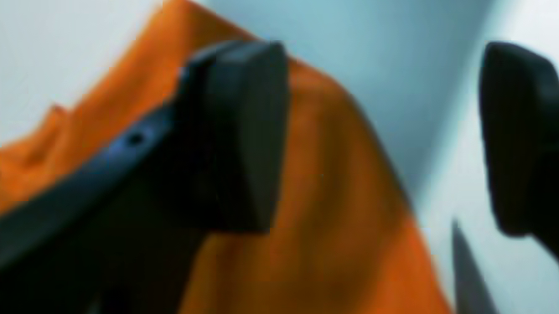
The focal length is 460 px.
[request] What distance is point (361, 282) from the camera at?
[reply] 0.185 m
[request] Verify: point (42, 99) has smaller depth from the camera than point (235, 282).
[reply] nope
[request] Which is closest to the camera between point (102, 259) and point (422, 226)?
[reply] point (102, 259)
